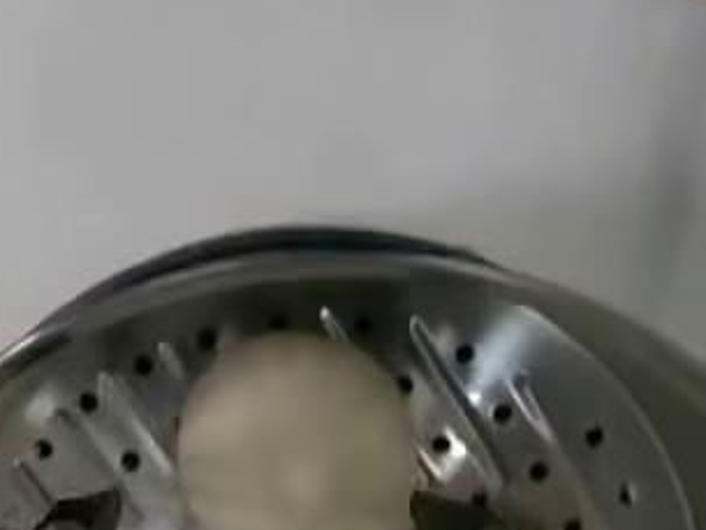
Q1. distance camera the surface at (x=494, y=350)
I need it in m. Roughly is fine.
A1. It's roughly 0.26 m from the lens.

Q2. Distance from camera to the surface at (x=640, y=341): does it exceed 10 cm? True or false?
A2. True.

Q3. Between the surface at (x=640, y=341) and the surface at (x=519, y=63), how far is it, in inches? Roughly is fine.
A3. Approximately 10 in.

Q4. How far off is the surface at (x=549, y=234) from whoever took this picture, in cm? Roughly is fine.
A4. Approximately 41 cm.

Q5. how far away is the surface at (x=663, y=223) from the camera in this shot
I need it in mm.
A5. Looks like 425 mm.

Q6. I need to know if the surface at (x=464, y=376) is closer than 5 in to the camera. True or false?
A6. False.

